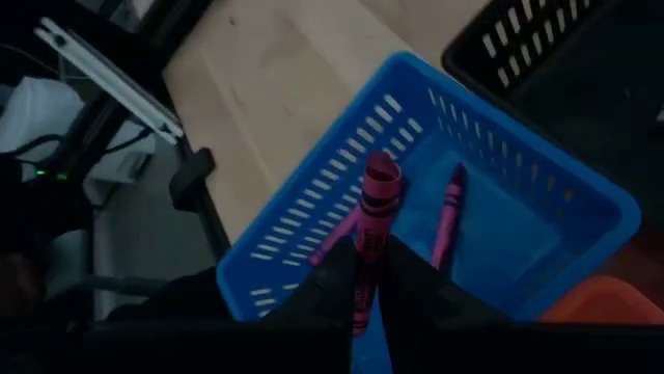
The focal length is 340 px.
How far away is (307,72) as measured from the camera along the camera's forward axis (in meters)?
0.260

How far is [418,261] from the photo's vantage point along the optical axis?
0.271ft

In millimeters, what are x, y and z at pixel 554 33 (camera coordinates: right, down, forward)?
(105, -74, 161)

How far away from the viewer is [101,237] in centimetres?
191.1

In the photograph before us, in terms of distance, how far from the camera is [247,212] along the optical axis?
0.264 metres

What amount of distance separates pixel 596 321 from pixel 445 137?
11.2 cm

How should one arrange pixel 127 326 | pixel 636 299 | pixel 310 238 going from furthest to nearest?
pixel 310 238 > pixel 636 299 > pixel 127 326

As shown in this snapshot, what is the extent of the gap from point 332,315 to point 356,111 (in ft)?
0.391

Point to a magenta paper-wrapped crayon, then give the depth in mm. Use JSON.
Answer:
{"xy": [376, 213], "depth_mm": 82}

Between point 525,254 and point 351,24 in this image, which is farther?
point 351,24

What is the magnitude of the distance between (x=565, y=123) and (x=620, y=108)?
0.82 inches

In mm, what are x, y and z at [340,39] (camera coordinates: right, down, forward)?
(4, -109, 248)

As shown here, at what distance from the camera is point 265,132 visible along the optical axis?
271 millimetres

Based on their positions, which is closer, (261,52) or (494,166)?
(494,166)

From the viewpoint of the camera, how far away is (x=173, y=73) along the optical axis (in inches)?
14.58

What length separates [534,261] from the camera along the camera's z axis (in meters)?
0.154

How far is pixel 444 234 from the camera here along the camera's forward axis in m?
0.173

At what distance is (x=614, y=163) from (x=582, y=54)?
5.6 centimetres

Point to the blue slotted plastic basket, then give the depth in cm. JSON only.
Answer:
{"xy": [312, 223], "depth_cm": 19.9}
